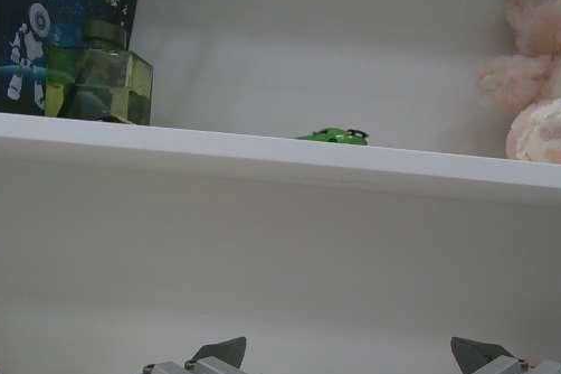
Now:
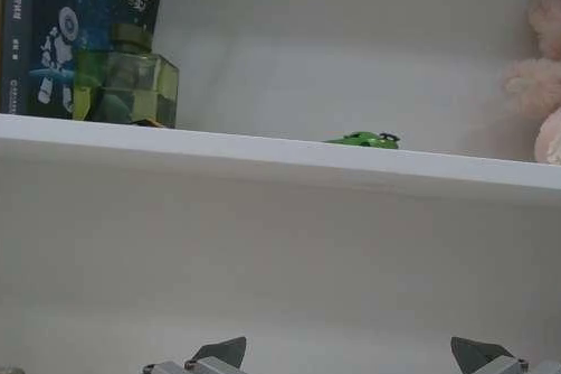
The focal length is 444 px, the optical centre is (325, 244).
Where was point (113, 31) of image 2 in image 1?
[86, 28]
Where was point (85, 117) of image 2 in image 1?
[58, 113]
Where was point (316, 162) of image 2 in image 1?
[279, 158]
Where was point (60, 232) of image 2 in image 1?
[40, 229]
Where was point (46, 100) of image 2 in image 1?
[15, 96]
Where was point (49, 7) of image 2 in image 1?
[18, 4]
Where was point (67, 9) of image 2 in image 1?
[38, 5]
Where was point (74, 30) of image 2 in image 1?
[45, 27]
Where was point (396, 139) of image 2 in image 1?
[364, 135]
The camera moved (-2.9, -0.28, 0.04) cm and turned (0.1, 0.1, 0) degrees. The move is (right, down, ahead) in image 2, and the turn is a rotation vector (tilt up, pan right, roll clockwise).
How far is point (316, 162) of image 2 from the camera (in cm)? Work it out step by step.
Match in image 1: (279, 158)
Lens distortion: small
Without the rotation = (279, 158) rotated by (-0.1, -0.1, 0) degrees = (278, 159)
Parallax in x = 278 − 316 = -38 px
Pixels from centre = 278 − 325 = -47 px
Depth = (focal length × move right − pixels from centre × move ahead) / parallax = (444 × (-2.9) − (-47) × 0.04) / (-38) = (-1287.6 − (-1.88)) / (-38) = -1285.72 / (-38) = 33.8 cm
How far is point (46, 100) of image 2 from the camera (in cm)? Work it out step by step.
Match in image 1: (15, 96)
Lens distortion: small
Without the rotation = (15, 96) rotated by (-0.1, -0.1, 0) degrees = (14, 97)
Parallax in x = 14 − 46 = -32 px
Pixels from centre = 14 − 325 = -311 px
Depth = (focal length × move right − pixels from centre × move ahead) / parallax = (444 × (-2.9) − (-311) × 0.04) / (-32) = (-1287.6 − (-12.44)) / (-32) = -1275.16 / (-32) = 39.8 cm
